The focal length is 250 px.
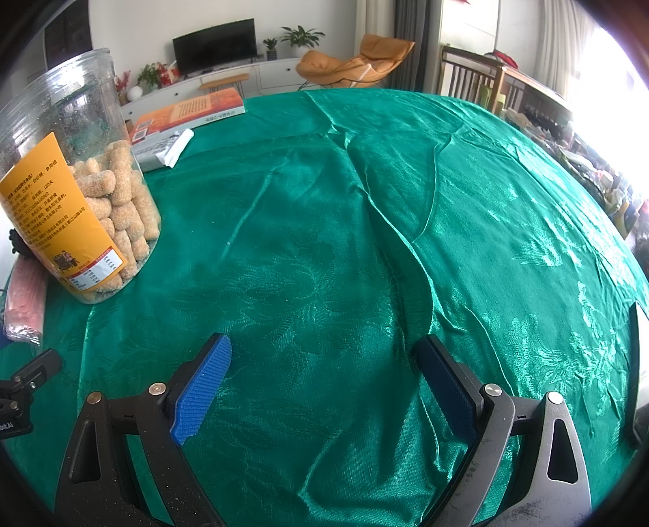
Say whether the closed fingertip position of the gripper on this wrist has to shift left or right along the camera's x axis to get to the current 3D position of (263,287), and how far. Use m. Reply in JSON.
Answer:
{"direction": "left", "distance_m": 0.033}

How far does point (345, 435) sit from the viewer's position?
0.293 feet

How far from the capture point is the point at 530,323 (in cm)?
11.4

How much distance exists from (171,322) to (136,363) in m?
0.035

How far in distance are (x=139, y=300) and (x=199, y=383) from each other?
0.308ft

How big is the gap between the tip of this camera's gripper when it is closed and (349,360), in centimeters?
2.3

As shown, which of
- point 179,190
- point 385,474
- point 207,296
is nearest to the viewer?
point 385,474

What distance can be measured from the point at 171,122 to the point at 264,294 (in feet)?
1.193

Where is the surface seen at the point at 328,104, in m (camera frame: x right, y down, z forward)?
(0.013, -0.261, 0.336)

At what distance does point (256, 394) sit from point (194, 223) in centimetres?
13.3

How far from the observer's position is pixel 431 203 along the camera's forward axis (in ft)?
0.583

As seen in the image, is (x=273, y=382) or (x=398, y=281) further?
(x=398, y=281)

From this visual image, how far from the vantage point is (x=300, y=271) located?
5.60 inches

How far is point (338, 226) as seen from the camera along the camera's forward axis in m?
0.163

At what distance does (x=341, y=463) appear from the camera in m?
0.082

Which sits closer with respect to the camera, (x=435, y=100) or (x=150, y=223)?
(x=150, y=223)

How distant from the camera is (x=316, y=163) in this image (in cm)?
21.3

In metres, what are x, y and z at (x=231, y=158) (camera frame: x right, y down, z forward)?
(-0.092, -0.113, 0.228)

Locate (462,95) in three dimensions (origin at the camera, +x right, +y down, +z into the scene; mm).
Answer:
(1214, -1478, 1500)

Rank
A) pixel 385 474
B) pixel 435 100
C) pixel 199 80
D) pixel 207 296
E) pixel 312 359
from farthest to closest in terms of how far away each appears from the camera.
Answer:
pixel 199 80 > pixel 435 100 > pixel 207 296 > pixel 312 359 > pixel 385 474

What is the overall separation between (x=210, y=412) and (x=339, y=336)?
7.3 centimetres

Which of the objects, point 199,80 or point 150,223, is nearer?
point 150,223

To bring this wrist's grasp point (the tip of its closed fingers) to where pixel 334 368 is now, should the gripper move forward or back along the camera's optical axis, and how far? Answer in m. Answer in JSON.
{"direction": "back", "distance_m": 0.021}

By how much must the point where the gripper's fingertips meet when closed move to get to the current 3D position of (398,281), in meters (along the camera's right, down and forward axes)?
(0.042, -0.029, 0.007)

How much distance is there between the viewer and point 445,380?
0.078 m

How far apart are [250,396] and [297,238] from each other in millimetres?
98

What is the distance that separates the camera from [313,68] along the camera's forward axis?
145.8cm
